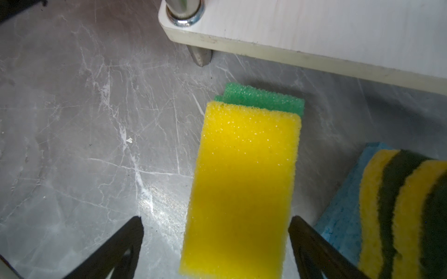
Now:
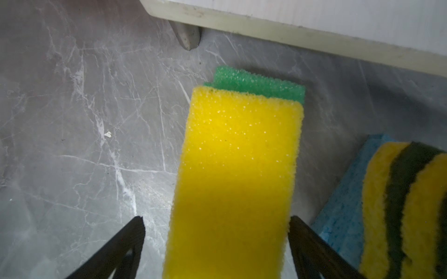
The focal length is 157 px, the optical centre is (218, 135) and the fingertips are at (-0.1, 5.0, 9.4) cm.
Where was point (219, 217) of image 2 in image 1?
[229, 212]
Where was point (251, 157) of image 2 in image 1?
[256, 160]
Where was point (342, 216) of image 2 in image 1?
[341, 218]
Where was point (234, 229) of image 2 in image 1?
[242, 222]
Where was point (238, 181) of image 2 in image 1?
[245, 181]
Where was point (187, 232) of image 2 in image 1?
[202, 224]
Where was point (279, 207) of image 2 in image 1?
[280, 204]
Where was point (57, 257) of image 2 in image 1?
[82, 249]
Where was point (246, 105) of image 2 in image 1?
[251, 117]
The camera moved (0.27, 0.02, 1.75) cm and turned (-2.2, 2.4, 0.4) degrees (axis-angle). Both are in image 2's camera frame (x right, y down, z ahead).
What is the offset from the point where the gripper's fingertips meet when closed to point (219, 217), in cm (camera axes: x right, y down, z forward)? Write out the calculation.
In image 1: (229, 212)
Lens distortion: small
Without the rotation = (229, 212) rotated by (2.2, -2.4, -0.4) degrees = (223, 204)
Shift in y = 204 - 217 = -13 px
Pixels from centre = 204 - 135 = 69 px
Depth = (focal length * move down - pixels from centre * move ahead) / shift = (157 * 0.02 - 69 * 1.75) / (-13) = (3.14 - 120.75) / (-13) = -117.61 / (-13) = 9.0 cm
Right of the camera ≈ 0.1 cm
Down from the camera ≈ 4.5 cm
From the fingertips = (right, down, depth) - fingertips = (0.1, 4.5, 9.0) - (-0.1, 5.0, 9.4) = (0.2, -0.5, -0.4) cm
Between the fingers? yes
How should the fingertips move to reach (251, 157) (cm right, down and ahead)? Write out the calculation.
In image 1: (256, 160)
Lens distortion: small
Without the rotation = (256, 160) rotated by (2.2, -2.4, -0.4) degrees = (249, 153)
Shift in y = 153 - 157 = -4 px, too small to triangulate
Depth ≈ 9.0 cm
Right of the camera = (x - centre x) * depth / focal length = (251 - 218) * 9.0 / 157 = 1.9 cm
Down from the camera = (y - centre y) * depth / focal length = (157 - 135) * 9.0 / 157 = 1.3 cm
From the fingertips = (right, down, depth) - fingertips = (1.9, 1.3, 9.0) - (-0.1, 5.0, 9.4) = (2.0, -3.7, -0.4) cm
Between the fingers? no
